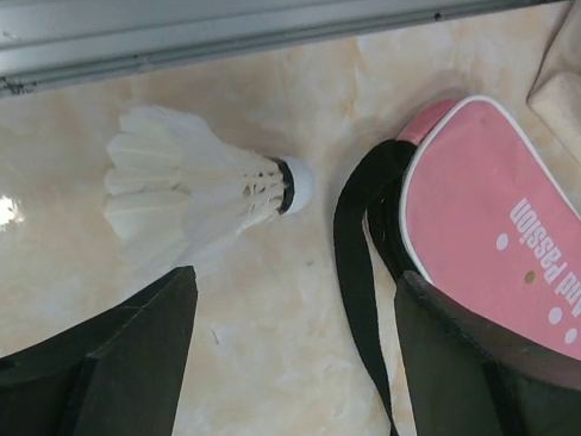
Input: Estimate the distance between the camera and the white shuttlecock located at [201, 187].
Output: Looks like 17.9cm.
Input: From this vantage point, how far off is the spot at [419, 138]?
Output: Estimated at 23.2cm.
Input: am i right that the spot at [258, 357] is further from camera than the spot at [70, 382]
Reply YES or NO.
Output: YES
